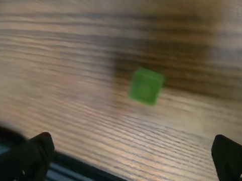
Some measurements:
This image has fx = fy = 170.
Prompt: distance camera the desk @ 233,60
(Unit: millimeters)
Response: It's 145 millimeters away.

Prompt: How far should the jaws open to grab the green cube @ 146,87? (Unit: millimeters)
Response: Looks like 26 millimeters.

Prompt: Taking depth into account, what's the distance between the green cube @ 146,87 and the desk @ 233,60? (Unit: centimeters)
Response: Estimated: 8.1 centimeters.

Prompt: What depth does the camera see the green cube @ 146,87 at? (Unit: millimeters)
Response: Its depth is about 144 millimeters.

